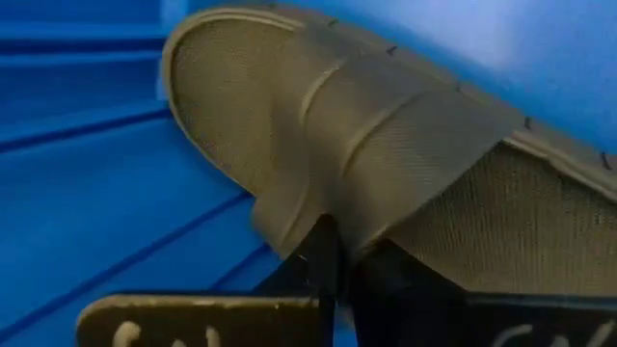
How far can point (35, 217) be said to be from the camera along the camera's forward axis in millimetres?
102

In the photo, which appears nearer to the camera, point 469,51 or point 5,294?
point 5,294

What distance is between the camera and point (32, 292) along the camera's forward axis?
95 mm

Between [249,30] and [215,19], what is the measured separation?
1.3 cm

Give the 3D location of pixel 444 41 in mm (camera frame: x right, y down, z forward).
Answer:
(55, -55, 127)

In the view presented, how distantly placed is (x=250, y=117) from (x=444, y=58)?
0.084 metres

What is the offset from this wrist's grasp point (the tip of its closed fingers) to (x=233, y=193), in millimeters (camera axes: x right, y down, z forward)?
(-48, -11, 43)

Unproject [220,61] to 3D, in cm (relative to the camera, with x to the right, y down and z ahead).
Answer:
(-3.6, -4.5, 12.2)

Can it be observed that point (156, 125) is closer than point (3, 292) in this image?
No

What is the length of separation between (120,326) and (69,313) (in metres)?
0.088

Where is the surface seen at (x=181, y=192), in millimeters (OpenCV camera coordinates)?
(-58, 7, 139)

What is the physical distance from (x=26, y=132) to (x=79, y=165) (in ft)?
0.063

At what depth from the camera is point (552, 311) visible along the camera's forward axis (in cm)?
3.5

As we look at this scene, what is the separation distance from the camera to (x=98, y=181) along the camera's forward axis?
0.117 meters

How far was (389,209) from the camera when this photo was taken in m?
0.085

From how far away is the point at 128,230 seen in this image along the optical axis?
0.119 meters

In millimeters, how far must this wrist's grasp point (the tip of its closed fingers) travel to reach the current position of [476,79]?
83

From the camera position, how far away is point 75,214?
0.111 meters

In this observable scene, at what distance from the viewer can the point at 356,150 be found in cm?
9.4

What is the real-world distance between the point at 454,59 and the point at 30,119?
0.151 m

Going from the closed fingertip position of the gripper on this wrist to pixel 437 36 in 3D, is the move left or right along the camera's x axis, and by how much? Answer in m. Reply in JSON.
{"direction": "right", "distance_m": 0.042}

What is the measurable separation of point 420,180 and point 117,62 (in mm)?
107

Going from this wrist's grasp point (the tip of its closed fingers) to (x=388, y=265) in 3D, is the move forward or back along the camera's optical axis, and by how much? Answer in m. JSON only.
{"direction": "back", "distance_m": 0.041}

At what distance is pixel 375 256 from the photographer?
74 mm

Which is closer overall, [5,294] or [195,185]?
[5,294]
